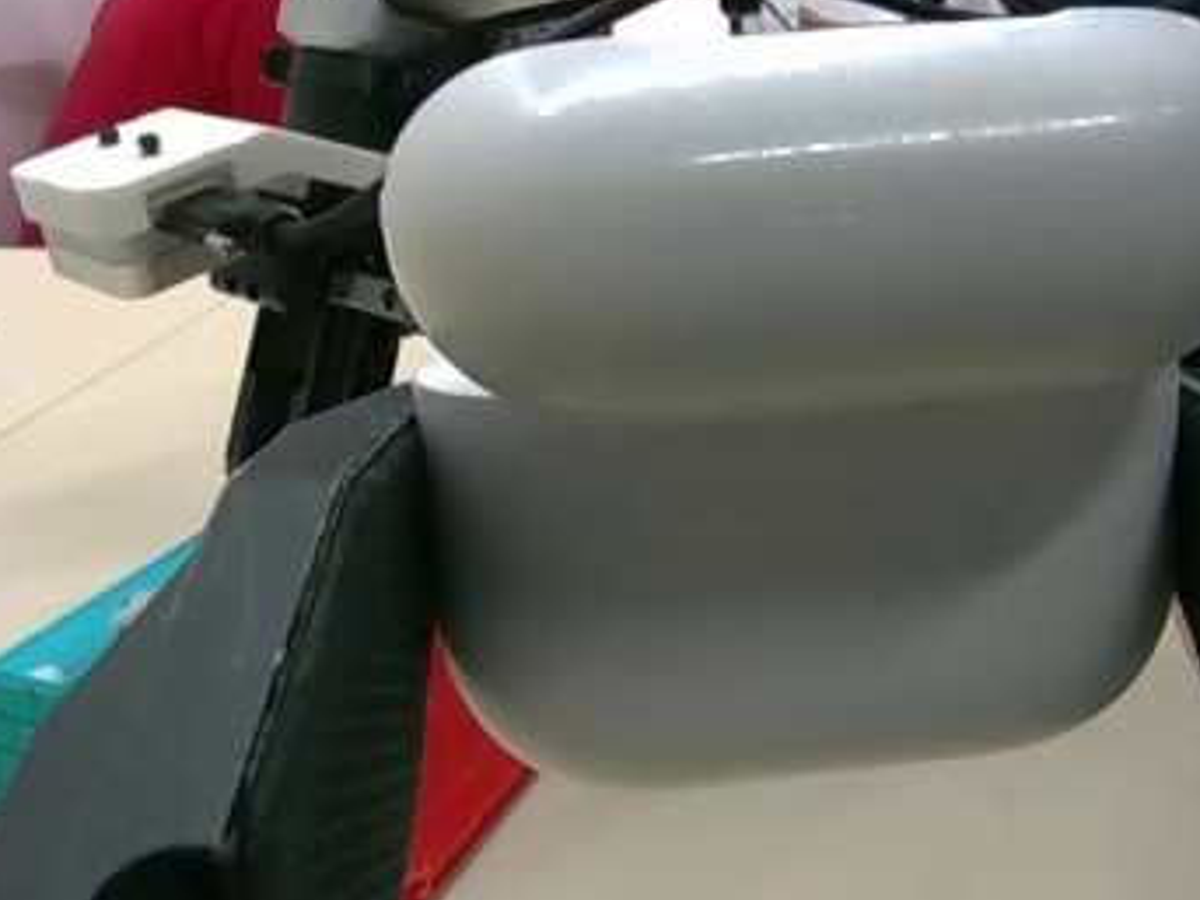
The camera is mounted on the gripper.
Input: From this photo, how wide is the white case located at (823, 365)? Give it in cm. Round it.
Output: The white case located at (823, 365): about 5 centimetres.
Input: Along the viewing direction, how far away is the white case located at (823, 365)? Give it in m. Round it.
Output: About 0.08 metres.
